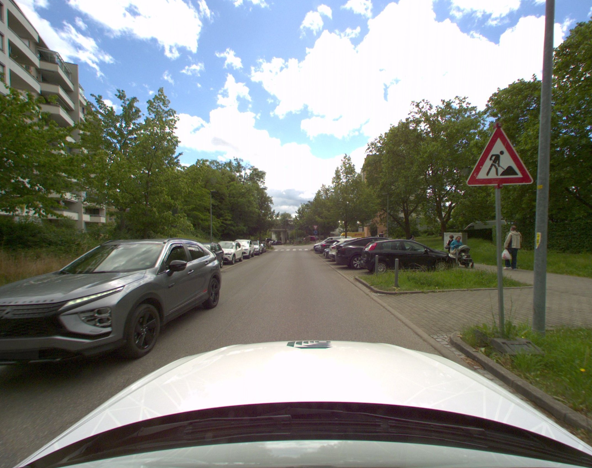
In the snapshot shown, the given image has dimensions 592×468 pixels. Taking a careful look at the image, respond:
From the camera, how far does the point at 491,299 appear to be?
600 centimetres

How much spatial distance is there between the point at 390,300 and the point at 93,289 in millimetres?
5702

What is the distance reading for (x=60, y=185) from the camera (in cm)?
896

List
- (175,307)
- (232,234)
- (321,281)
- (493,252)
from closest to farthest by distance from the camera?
(175,307)
(321,281)
(493,252)
(232,234)

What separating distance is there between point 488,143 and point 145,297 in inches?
197

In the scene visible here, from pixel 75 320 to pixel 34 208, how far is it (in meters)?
8.73

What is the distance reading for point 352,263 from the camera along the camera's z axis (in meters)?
13.3

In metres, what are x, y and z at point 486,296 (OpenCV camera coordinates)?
(4.61, 1.49, 6.30)

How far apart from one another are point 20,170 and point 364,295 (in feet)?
37.2

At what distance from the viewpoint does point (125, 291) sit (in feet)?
11.9

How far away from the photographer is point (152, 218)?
30.0ft

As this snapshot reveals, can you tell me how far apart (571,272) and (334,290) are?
339 inches

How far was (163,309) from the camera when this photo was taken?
423 cm

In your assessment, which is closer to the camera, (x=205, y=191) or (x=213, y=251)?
(x=213, y=251)

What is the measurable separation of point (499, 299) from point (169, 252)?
7827 millimetres

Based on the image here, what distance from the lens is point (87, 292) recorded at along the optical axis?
3.42 metres

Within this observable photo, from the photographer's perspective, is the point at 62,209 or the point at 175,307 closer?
the point at 175,307

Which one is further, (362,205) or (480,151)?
(362,205)

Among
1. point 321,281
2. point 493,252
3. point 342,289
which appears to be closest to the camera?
point 342,289

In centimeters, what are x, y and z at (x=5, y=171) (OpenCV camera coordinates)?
(-900, -190, 868)

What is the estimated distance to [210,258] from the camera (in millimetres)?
6516

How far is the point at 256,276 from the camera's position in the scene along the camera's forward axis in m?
12.0

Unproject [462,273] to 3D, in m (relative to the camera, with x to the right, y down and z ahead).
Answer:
(5.53, 1.29, 8.68)
